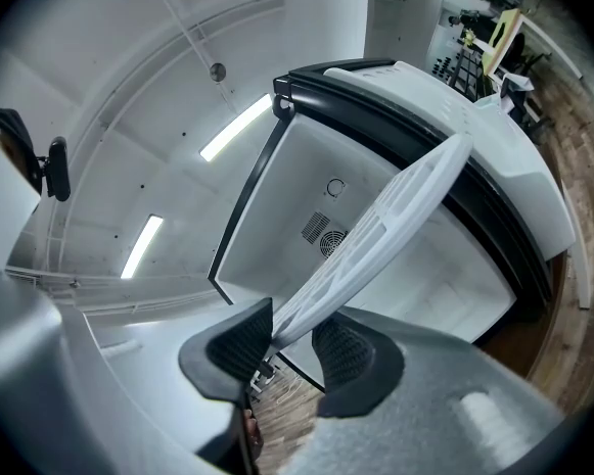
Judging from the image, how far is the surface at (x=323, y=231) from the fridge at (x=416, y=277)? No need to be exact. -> 10 inches
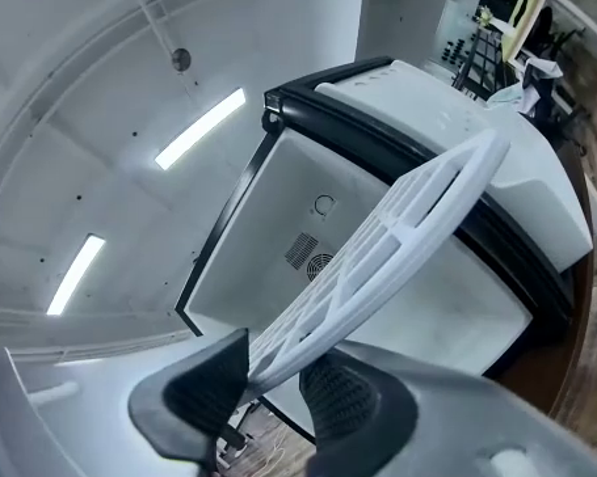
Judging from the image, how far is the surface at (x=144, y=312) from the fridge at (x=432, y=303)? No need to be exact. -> 199 inches
